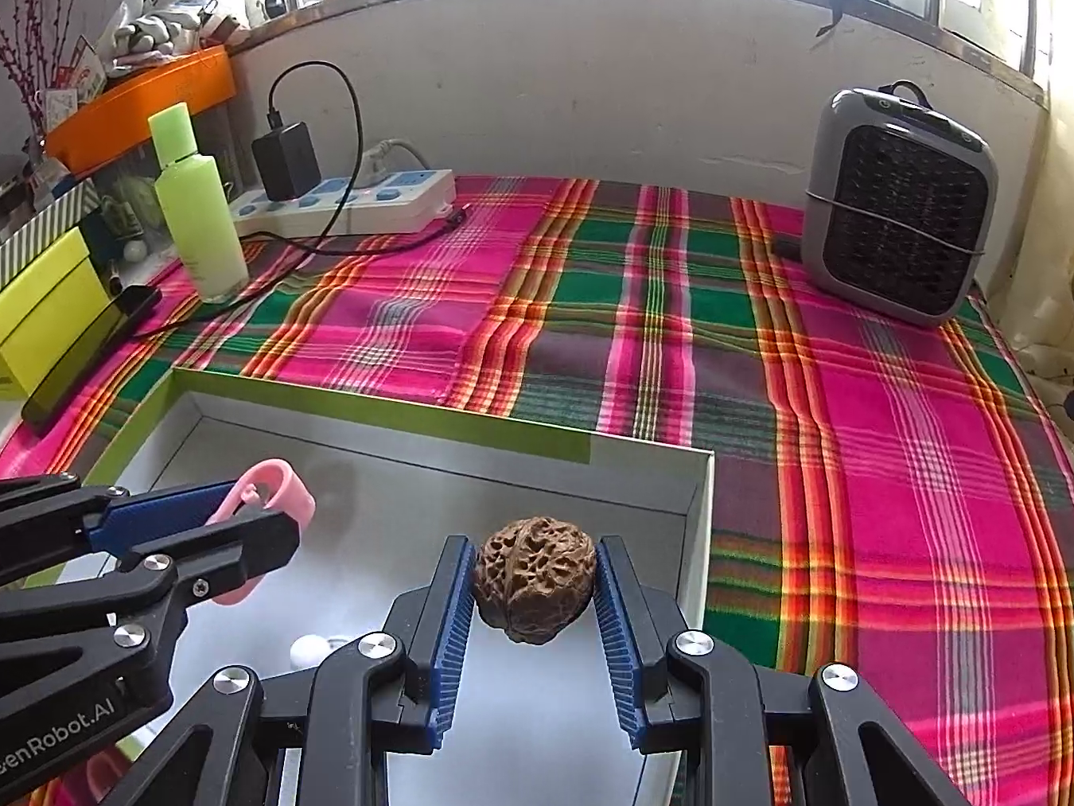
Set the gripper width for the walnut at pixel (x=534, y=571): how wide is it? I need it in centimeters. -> Maybe 2.7 cm.
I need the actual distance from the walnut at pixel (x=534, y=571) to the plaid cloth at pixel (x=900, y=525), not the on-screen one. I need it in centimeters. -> Straight line: 15.4 cm.
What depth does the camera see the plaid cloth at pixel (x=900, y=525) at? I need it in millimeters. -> Maybe 150 mm.
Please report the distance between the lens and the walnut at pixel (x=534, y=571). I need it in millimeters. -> The walnut at pixel (x=534, y=571) sits about 102 mm away.
